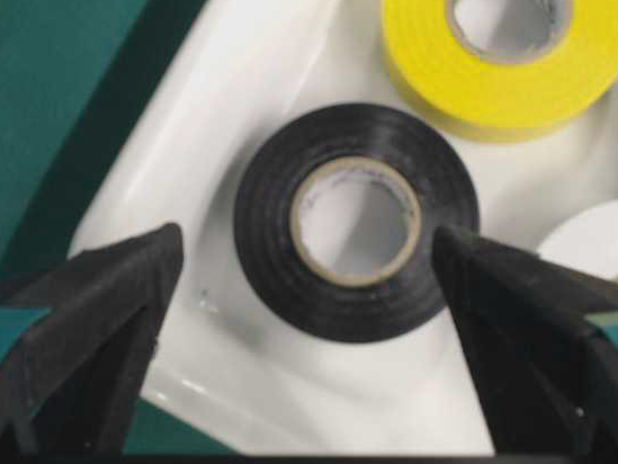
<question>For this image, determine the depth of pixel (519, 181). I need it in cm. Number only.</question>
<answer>22.2</answer>
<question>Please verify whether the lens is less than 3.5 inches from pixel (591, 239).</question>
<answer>nope</answer>
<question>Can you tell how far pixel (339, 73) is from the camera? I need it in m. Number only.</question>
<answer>0.229</answer>
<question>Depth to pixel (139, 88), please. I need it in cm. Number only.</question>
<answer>23.2</answer>
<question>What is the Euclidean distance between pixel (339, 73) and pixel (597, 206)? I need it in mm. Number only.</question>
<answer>87</answer>
